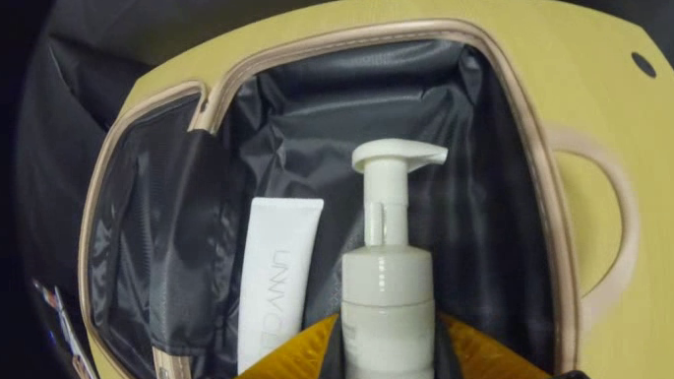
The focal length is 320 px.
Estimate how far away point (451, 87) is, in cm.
29.3
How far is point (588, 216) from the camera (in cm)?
25.2
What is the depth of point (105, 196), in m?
0.33
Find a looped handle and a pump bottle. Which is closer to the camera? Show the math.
Looped handle: pixel (608, 232), depth ≈ 24.2 cm
Pump bottle: pixel (388, 330), depth ≈ 10.7 cm
Compare the depths: 10.7 < 24.2
Closer: pump bottle
